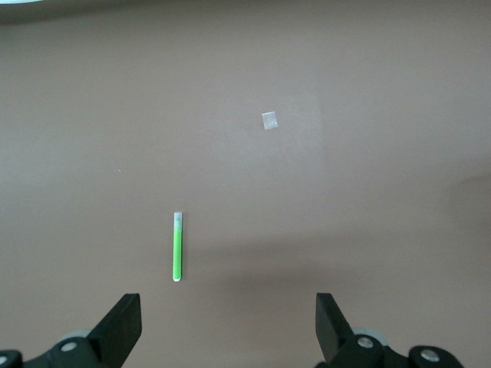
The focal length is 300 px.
Question: Would you need to slide right to line up with the green pen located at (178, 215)?
Answer: no

Question: After going 20 cm forward, am I still short of the green pen?
Answer: yes

